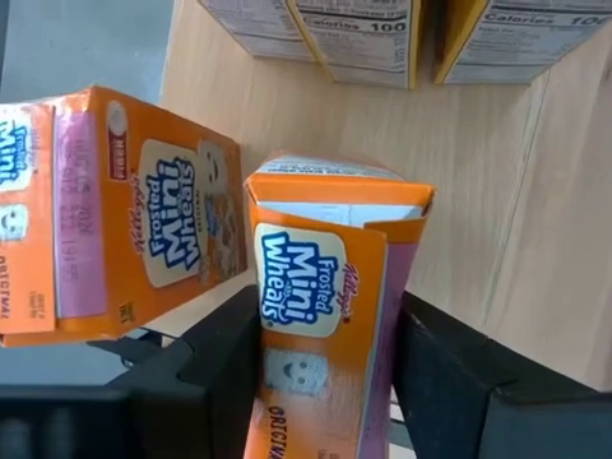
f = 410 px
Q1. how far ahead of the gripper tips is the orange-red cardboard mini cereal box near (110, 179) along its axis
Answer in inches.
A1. 0.7 in more.

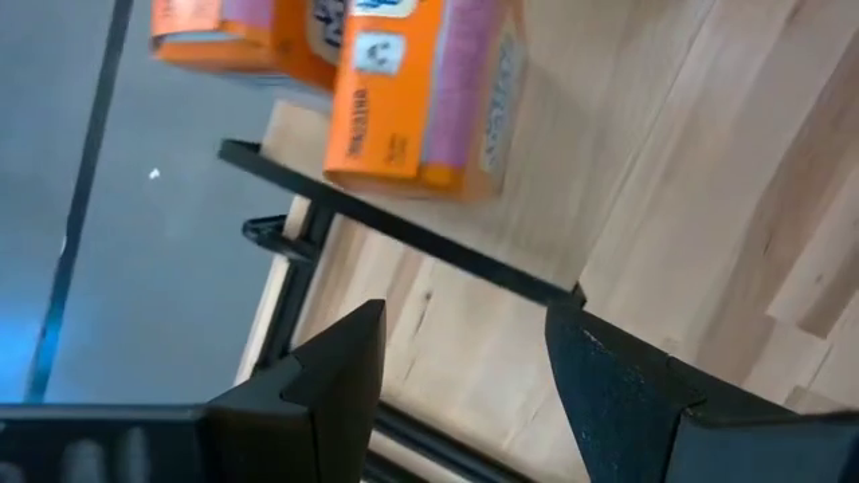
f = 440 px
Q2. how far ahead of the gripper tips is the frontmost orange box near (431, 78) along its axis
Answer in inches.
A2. 0.9 in more.

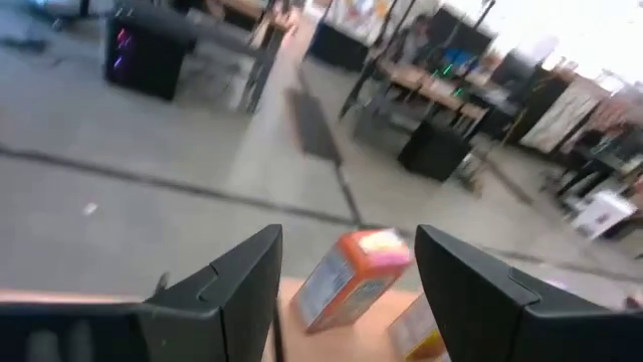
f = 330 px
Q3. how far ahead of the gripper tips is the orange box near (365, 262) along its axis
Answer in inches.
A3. 5.9 in more.

